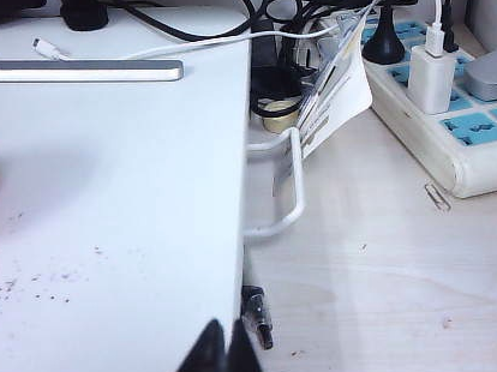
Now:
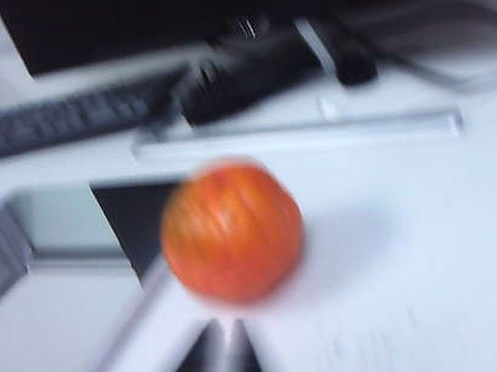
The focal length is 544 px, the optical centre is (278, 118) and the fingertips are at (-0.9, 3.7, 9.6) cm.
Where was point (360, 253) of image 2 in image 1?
[52, 195]
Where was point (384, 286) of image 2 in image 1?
[72, 225]
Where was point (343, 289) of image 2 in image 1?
[26, 230]
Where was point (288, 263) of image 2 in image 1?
out of view
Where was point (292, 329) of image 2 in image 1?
out of view
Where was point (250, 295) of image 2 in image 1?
out of view
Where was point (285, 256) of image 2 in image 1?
out of view
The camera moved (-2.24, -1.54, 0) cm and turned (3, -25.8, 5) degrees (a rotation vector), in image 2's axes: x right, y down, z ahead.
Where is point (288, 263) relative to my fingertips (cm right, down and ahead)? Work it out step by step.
Same point in image 1: out of view, so can't triangulate
Depth by eye ≈ 28.7 cm
Right of the camera = (x − centre x) × depth ÷ focal length = (288 − 278) × 28.7 ÷ 544 = 0.5 cm
Down from the camera = (y − centre y) × depth ÷ focal length = (263 − 118) × 28.7 ÷ 544 = 7.6 cm
Offset = (right, down, depth) − fingertips = (0.5, 7.6, 28.7) − (-0.9, 3.7, 9.6) = (1.4, 3.9, 19.1) cm
Would the fingertips close on that exact spot? no
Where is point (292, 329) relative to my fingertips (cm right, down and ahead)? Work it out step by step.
Same point in image 1: out of view, so can't triangulate
Depth by eye ≈ 27.1 cm
Right of the camera = (x − centre x) × depth ÷ focal length = (292 − 278) × 27.1 ÷ 544 = 0.7 cm
Down from the camera = (y − centre y) × depth ÷ focal length = (329 − 118) × 27.1 ÷ 544 = 10.5 cm
Offset = (right, down, depth) − fingertips = (0.7, 10.5, 27.1) − (-0.9, 3.7, 9.6) = (1.6, 6.8, 17.5) cm
Would the fingertips close on that exact spot? no
